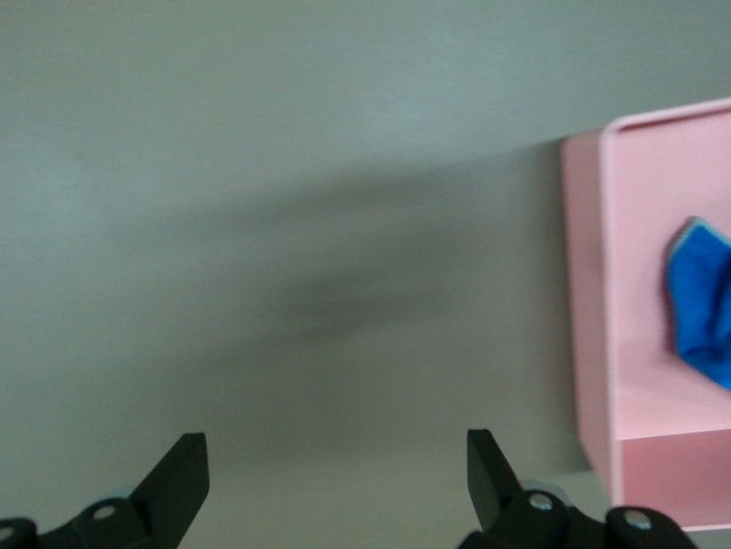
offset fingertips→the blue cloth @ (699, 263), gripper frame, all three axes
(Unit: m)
0.293 metres right, 0.046 metres up, 0.210 metres forward
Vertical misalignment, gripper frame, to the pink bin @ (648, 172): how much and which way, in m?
0.122 metres up
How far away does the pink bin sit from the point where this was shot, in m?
approximately 0.365 metres
